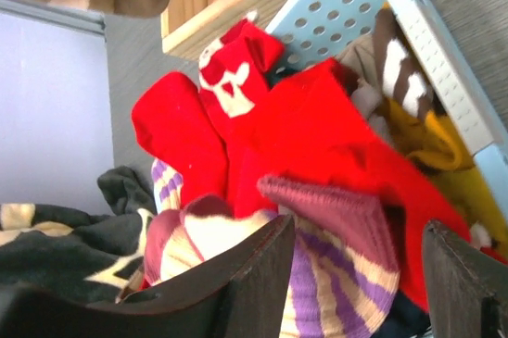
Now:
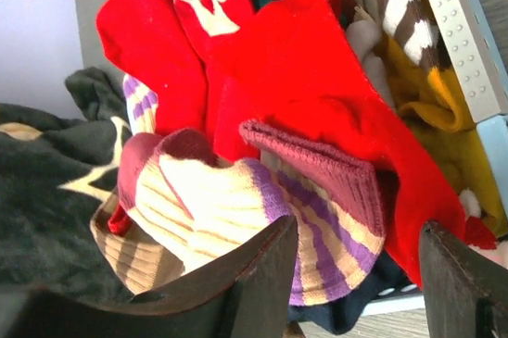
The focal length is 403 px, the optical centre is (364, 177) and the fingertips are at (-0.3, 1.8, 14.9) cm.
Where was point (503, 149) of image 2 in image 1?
[502, 175]
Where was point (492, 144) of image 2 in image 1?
[491, 173]
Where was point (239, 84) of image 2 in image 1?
[257, 152]
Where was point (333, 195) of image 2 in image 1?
[346, 240]
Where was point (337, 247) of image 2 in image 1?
[356, 293]
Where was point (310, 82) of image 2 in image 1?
[319, 138]
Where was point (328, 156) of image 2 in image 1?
[337, 195]
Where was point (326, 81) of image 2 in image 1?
[334, 134]
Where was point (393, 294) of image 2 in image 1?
out of view
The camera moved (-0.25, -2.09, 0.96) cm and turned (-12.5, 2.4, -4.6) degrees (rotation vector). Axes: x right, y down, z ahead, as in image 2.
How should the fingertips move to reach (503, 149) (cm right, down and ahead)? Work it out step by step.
Same point in image 1: (502, 175)
Lens distortion: small
Corrected for the turn = (502, 175) rotated by (12.5, -2.4, 4.6) degrees = (489, 97)
Disparity in y = 97 − 149 = -52 px
Pixels from centre = 97 − 177 = -80 px
Depth = (focal length × move down − pixels from centre × move ahead) / disparity = (403 × (-2.09) − (-80) × 0.96) / (-52) = (-842.27 − (-76.8)) / (-52) = -765.47 / (-52) = 14.7 cm
Right of the camera = (x − centre x) × depth / focal length = (503 − 364) × 14.7 / 403 = 5.1 cm
Down from the camera = (y − centre y) × depth / focal length = (149 − 177) × 14.7 / 403 = -1.0 cm
From the fingertips = (right, down, depth) − fingertips = (5.1, -1.0, 14.7) − (-0.3, 1.8, 14.9) = (5.4, -2.8, -0.2) cm
Between the fingers? no
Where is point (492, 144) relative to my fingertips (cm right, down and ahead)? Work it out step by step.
Same point in image 1: (491, 173)
Lens distortion: small
Corrected for the turn = (491, 173) rotated by (12.5, -2.4, 4.6) degrees = (479, 94)
Disparity in y = 94 − 144 = -50 px
Pixels from centre = 94 − 177 = -83 px
Depth = (focal length × move down − pixels from centre × move ahead) / disparity = (403 × (-2.09) − (-83) × 0.96) / (-50) = (-842.27 − (-79.68)) / (-50) = -762.59 / (-50) = 15.3 cm
Right of the camera = (x − centre x) × depth / focal length = (492 − 364) × 15.3 / 403 = 4.9 cm
Down from the camera = (y − centre y) × depth / focal length = (144 − 177) × 15.3 / 403 = -1.3 cm
From the fingertips = (right, down, depth) − fingertips = (4.9, -1.3, 15.3) − (-0.3, 1.8, 14.9) = (5.2, -3.1, 0.4) cm
Between the fingers? no
